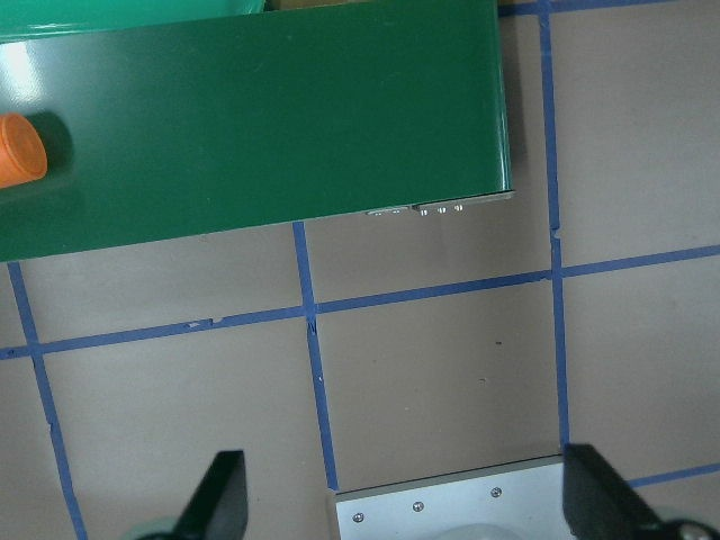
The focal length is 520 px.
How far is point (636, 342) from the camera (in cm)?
52.2
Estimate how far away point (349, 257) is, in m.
0.48
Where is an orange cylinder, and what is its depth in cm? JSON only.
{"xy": [24, 158], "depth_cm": 34.8}
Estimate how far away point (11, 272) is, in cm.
44.9
